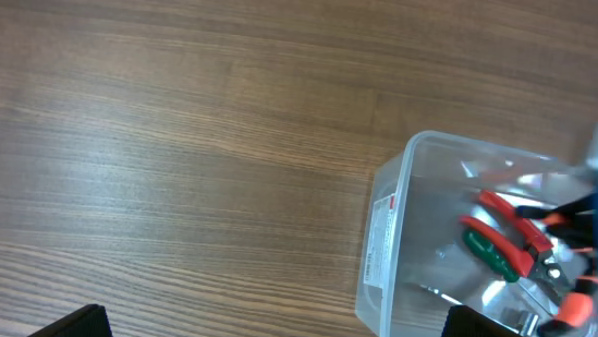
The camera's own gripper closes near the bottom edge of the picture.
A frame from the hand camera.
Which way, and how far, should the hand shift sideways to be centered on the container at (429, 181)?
16 centimeters to the right
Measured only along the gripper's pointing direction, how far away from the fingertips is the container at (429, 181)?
28 centimeters
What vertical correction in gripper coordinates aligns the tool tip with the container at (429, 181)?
8 centimeters down
